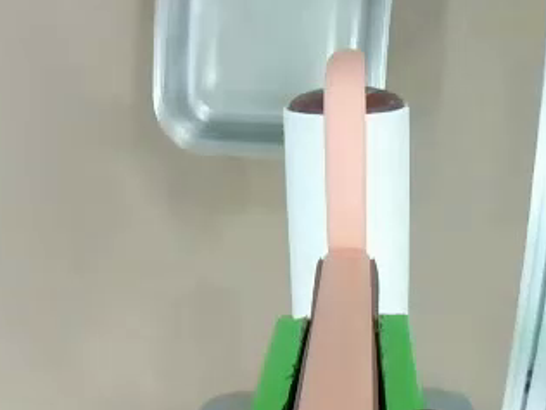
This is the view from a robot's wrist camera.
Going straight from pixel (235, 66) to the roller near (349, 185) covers 19.8 cm.
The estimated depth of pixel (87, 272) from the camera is 42.4 cm.
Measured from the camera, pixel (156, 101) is 34.3 cm away.
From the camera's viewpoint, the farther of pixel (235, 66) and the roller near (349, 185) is pixel (235, 66).
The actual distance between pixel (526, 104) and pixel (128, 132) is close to 26.4 cm.
